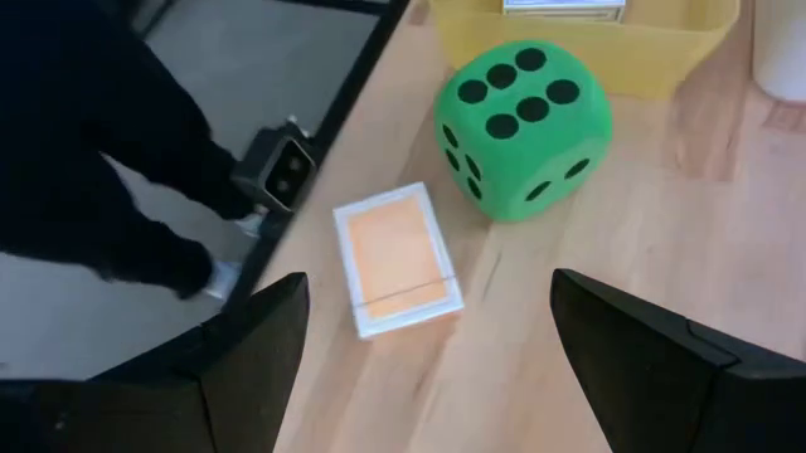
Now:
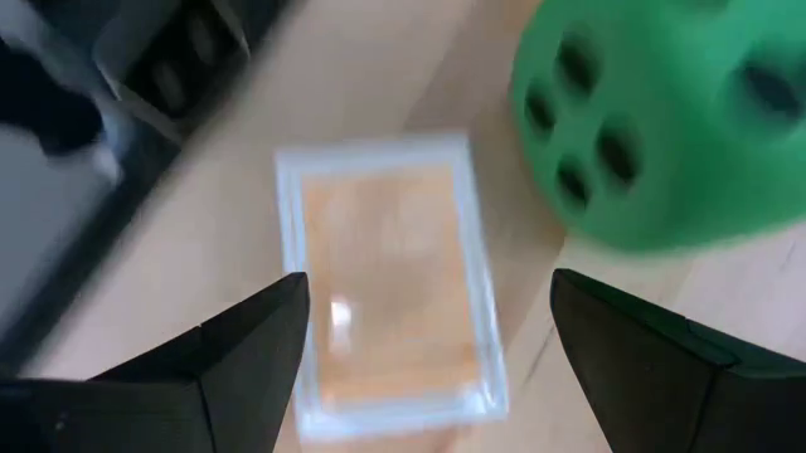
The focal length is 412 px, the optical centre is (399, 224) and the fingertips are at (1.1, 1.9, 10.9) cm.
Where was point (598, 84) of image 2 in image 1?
[457, 144]
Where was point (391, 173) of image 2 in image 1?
[388, 206]
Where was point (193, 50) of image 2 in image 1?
[290, 169]
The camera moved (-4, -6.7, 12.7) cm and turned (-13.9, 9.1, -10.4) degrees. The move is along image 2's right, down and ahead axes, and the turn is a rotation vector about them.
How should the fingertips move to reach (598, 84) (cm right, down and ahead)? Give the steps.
Match in image 1: (457, 144)
Lens distortion: small
Without the rotation = (457, 144) rotated by (13.9, -9.1, 10.4) degrees = (417, 42)
Parallax in x = 417 - 598 = -181 px
Pixels from centre = 417 - 399 = 18 px
Depth = (focal length * move right - pixels from centre * move ahead) / parallax = (412 * (-4) - 18 * 12.7) / (-181) = (-1648 - 228.6) / (-181) = -1876.6 / (-181) = 10.4 cm
Right of the camera = (x - centre x) * depth / focal length = (598 - 399) * 10.4 / 412 = 5.0 cm
Down from the camera = (y - centre y) * depth / focal length = (84 - 224) * 10.4 / 412 = -3.5 cm
From the fingertips = (right, down, depth) - fingertips = (5.0, -3.5, 10.4) - (1.1, 1.9, 10.9) = (3.9, -5.4, -0.5) cm
Is that point where the fingertips would close? no
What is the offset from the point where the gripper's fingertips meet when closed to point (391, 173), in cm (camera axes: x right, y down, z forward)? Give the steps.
Match in image 1: (388, 206)
Lens distortion: small
Without the rotation = (388, 206) rotated by (13.9, -9.1, 10.4) degrees = (333, 94)
Parallax in y = 94 - 173 = -79 px
Pixels from centre = 94 - 224 = -130 px
Depth = (focal length * move down - pixels from centre * move ahead) / parallax = (412 * (-6.7) - (-130) * 12.7) / (-79) = (-2760.4 - (-1651)) / (-79) = -1109.4 / (-79) = 14.0 cm
Right of the camera = (x - centre x) * depth / focal length = (391 - 399) * 14.0 / 412 = -0.3 cm
Down from the camera = (y - centre y) * depth / focal length = (173 - 224) * 14.0 / 412 = -1.7 cm
From the fingertips = (right, down, depth) - fingertips = (-0.3, -1.7, 14.0) - (1.1, 1.9, 10.9) = (-1.4, -3.6, 3.1) cm
Is that point where the fingertips would close? no
